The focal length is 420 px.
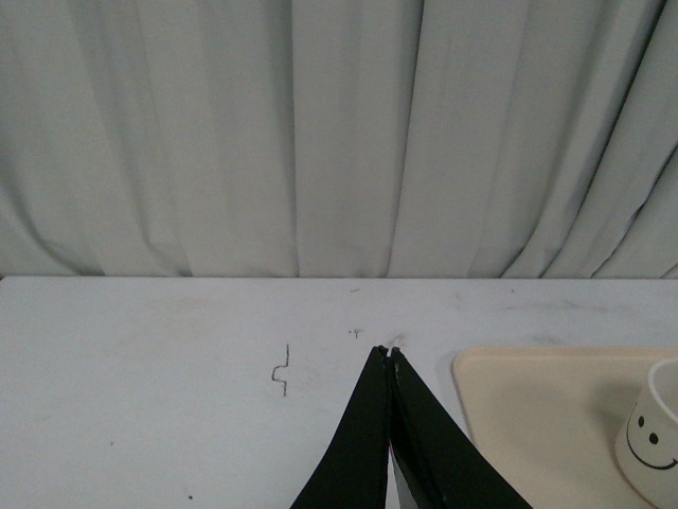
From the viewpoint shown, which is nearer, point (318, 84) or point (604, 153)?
point (318, 84)

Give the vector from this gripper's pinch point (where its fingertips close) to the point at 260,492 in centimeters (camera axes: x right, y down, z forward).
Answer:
(-6.9, 15.6, 22.0)

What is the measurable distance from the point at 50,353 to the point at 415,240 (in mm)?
430

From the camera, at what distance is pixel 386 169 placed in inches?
18.15

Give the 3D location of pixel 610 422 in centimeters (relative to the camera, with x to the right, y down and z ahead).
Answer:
(24.6, 14.6, 37.8)

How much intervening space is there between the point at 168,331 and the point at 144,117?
0.234 metres

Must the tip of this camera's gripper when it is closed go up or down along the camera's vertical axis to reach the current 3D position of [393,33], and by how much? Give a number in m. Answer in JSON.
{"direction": "up", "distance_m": 0.227}

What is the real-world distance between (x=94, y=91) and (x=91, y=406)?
30.3 centimetres

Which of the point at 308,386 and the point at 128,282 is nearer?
the point at 308,386

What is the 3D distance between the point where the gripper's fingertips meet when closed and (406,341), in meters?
0.382

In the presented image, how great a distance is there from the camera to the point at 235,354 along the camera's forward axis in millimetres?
452

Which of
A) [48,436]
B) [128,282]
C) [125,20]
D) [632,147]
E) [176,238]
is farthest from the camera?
[128,282]

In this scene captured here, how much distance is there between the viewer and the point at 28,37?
384 millimetres

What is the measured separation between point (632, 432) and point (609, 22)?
35.7 centimetres

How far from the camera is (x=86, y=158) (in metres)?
0.452

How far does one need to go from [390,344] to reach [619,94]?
0.352 meters

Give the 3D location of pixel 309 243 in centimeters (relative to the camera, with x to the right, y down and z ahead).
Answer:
(-3.5, -2.1, 52.3)

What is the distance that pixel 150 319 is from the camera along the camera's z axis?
49.8cm

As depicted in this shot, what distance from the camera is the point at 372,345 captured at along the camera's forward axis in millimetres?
468

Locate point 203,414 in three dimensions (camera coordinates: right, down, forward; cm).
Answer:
(-12.3, 14.0, 38.5)

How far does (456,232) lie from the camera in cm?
51.9

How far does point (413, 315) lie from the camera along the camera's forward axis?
1.682ft

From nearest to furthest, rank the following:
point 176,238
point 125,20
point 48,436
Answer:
point 48,436 → point 125,20 → point 176,238

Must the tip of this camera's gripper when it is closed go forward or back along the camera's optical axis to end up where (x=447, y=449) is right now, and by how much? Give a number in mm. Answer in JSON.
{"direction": "back", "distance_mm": 34}

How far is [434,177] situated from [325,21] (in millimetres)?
193

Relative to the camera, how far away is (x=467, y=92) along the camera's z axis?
41.2 cm
